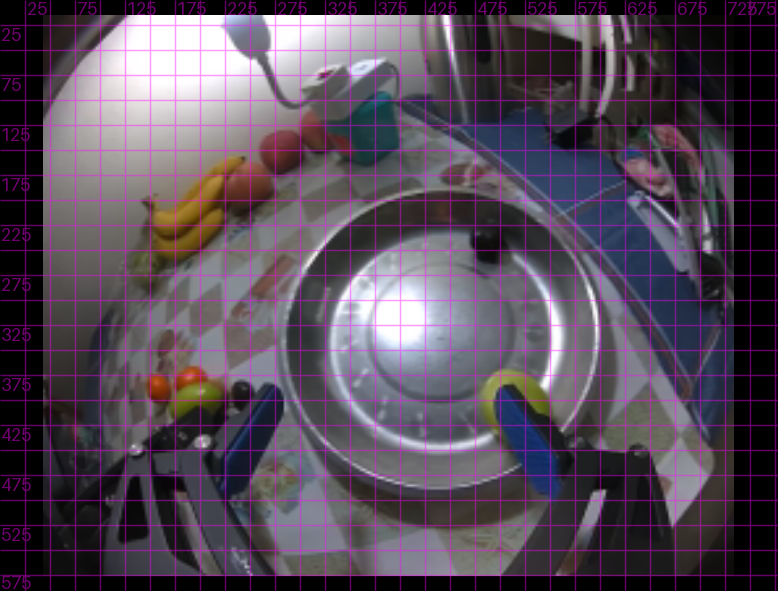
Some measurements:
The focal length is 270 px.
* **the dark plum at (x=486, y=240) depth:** 19 cm.
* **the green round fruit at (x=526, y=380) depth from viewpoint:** 14 cm.
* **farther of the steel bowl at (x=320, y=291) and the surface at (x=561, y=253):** The steel bowl at (x=320, y=291).
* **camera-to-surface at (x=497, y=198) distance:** 19 cm.
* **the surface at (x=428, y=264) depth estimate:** 22 cm.
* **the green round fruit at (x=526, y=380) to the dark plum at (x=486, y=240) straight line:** 11 cm.
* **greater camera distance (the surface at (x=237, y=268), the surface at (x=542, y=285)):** The surface at (x=237, y=268).
